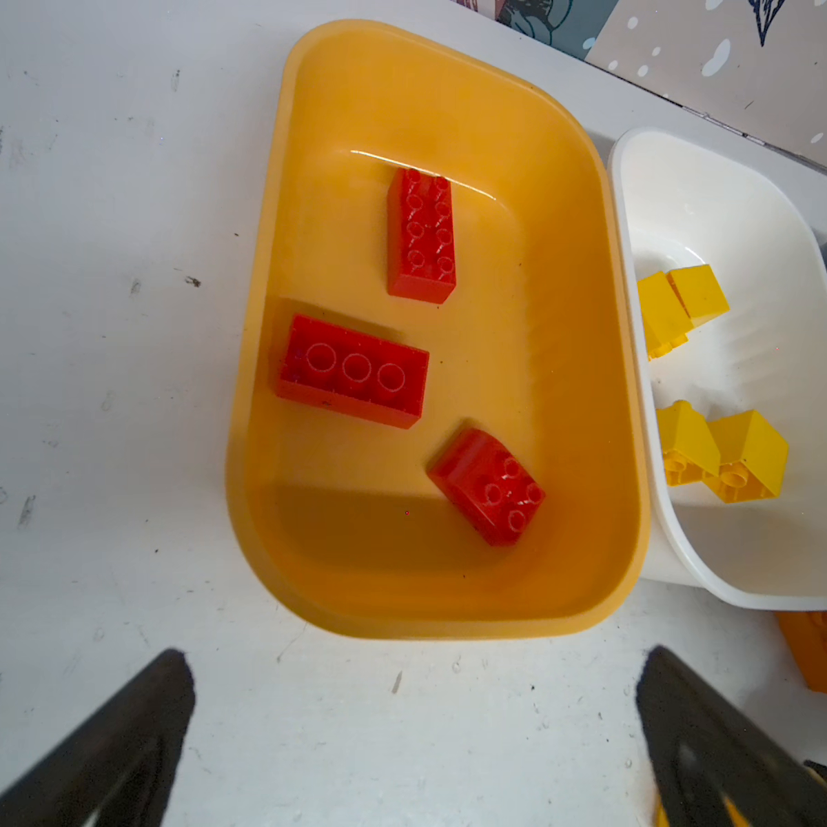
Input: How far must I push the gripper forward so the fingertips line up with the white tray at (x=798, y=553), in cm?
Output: 14.2 cm or so.
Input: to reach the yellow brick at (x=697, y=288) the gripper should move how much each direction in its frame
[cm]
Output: 17.9 cm right, 1.8 cm up and 22.6 cm forward from the fingertips.
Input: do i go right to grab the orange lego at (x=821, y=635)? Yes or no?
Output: yes
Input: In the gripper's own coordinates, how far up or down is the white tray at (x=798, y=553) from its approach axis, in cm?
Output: The TCP, moving up or down in the gripper frame to center on the white tray at (x=798, y=553), needs to go 10.7 cm down.
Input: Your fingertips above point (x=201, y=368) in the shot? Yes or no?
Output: No.
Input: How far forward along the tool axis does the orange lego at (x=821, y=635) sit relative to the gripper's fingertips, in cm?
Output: Looks like 12.0 cm.
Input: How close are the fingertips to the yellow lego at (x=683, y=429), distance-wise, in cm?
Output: 21.9 cm, roughly.
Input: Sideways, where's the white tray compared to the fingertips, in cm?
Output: Maybe 22.6 cm right.
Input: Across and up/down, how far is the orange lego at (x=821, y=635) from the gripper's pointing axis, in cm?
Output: The in-plane displacement from the gripper axis to the orange lego at (x=821, y=635) amounts to 23.7 cm right and 14.4 cm down.
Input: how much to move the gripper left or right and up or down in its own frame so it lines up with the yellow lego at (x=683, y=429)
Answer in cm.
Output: The sideways and vertical offset from the gripper's axis to the yellow lego at (x=683, y=429) is 14.8 cm right and 3.7 cm down.
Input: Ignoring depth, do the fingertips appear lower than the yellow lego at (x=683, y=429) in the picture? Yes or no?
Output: Yes.
